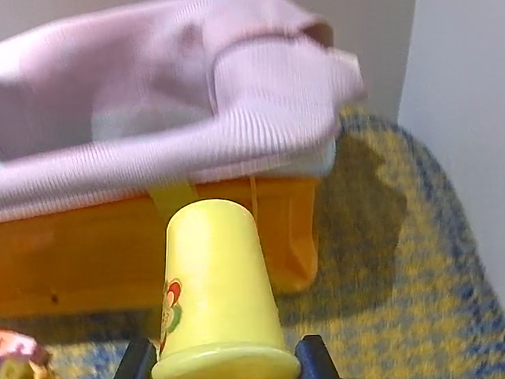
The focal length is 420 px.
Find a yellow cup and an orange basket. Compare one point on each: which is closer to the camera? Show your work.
Yellow cup: pixel (218, 297), depth ~ 11.1 cm
Orange basket: pixel (122, 256), depth ~ 26.2 cm
Comparison: 11.1 < 26.2
Closer to the camera: yellow cup
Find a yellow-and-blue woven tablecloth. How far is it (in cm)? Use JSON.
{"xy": [422, 317], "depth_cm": 26.2}
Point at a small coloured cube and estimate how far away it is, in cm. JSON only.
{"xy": [9, 347], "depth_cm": 26.7}
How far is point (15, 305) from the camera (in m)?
0.295
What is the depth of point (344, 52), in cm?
41.6
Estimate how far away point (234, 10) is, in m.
0.262
